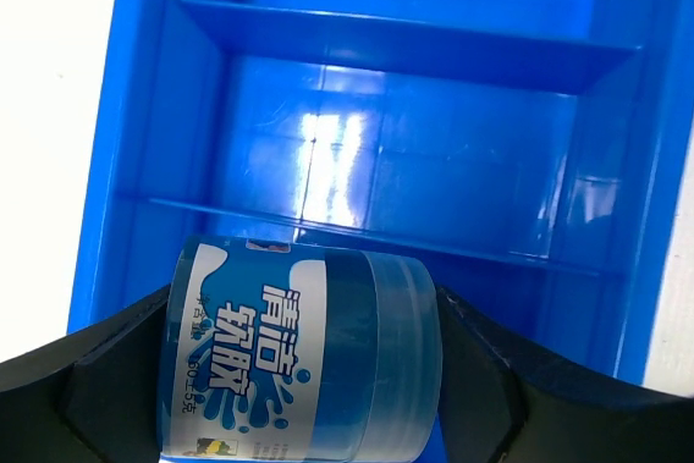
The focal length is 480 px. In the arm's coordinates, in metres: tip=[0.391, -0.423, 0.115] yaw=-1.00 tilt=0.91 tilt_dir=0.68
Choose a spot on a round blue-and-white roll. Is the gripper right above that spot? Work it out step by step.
Round blue-and-white roll: at (302, 359)
Spot straight below the gripper: (305, 294)
Gap right in the image ≈ 0.007 m
Gap up in the image ≈ -0.012 m
Image right, in the arm's axes = (cos(yaw), sin(yaw)) = (cos(-1.00), sin(-1.00)) = (0.540, -0.841)
Image up, in the arm's axes = (-sin(yaw), cos(yaw)) = (0.841, 0.540)
Move = gap right * image right + gap up * image up = 0.007 * (0.540, -0.841) + (-0.012) * (0.841, 0.540) = (-0.006, -0.012) m
New position = tip + move = (0.391, -0.423) + (-0.006, -0.012) = (0.385, -0.435) m
Length of the move = sqrt((-0.006)^2 + (-0.012)^2) = 0.013 m
Lined up (within 0.02 m)? 0.013 < 0.02, so yes
